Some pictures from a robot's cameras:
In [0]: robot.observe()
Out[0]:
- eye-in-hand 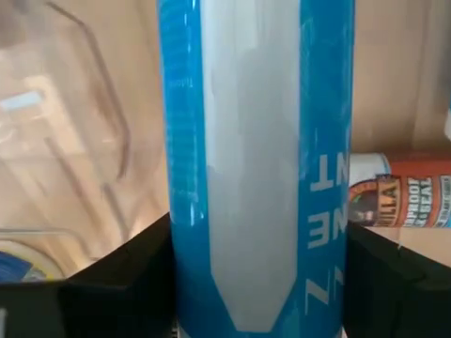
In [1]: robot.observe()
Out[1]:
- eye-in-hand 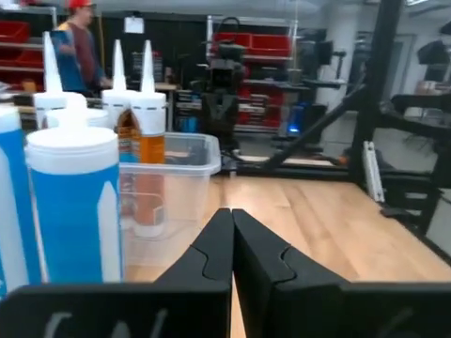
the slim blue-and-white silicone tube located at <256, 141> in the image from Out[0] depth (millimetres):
62
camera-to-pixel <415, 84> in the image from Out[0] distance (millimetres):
186
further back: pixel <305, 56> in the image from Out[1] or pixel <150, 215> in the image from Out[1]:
pixel <305, 56> in the image from Out[1]
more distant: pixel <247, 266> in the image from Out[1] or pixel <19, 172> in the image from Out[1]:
pixel <19, 172> in the image from Out[1]
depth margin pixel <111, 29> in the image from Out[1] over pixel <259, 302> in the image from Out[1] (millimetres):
4351
